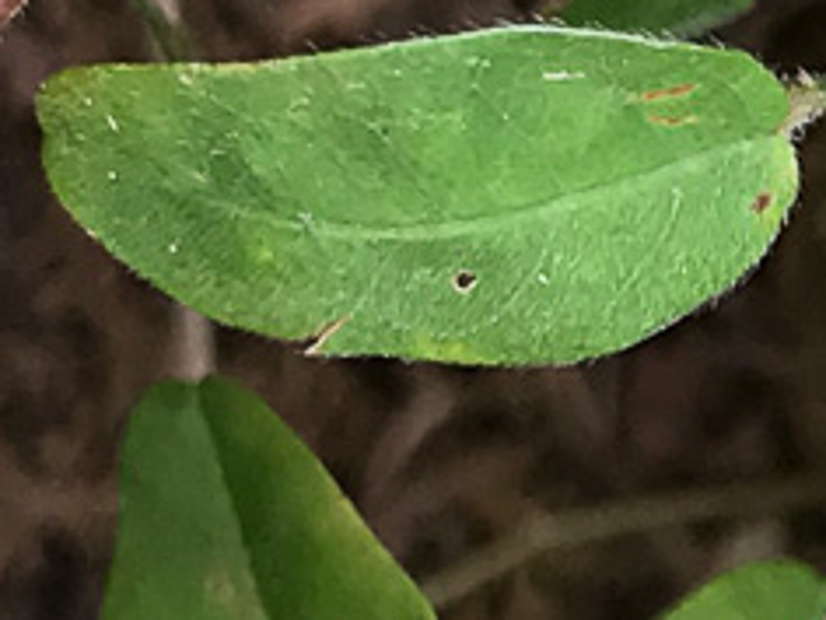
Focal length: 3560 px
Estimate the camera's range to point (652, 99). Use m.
0.102 m

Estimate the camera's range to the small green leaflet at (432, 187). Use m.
0.101 m

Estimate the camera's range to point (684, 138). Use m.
0.103 m

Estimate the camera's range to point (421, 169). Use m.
0.101 m

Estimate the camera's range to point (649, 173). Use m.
0.103 m

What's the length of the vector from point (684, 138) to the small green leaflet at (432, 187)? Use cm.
0.8 cm

